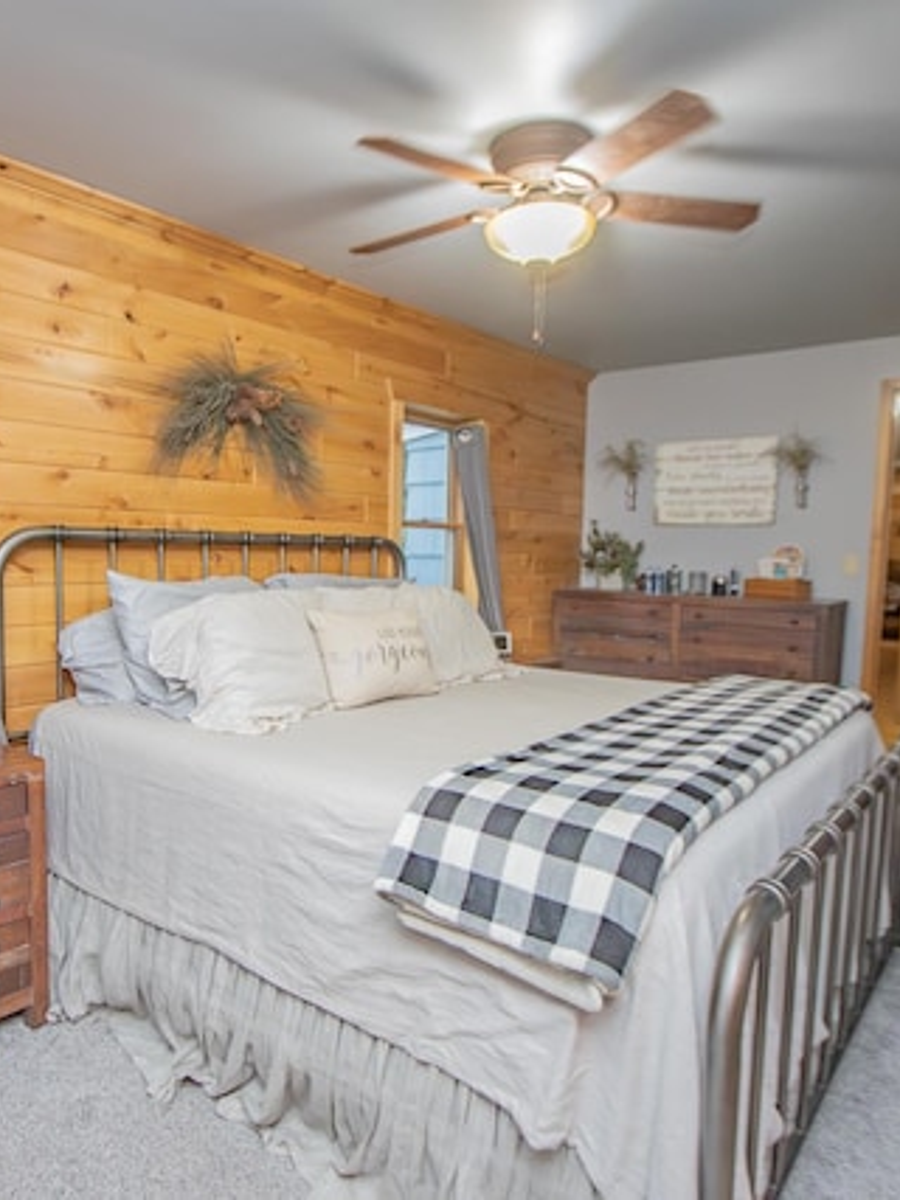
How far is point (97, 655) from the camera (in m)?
2.512
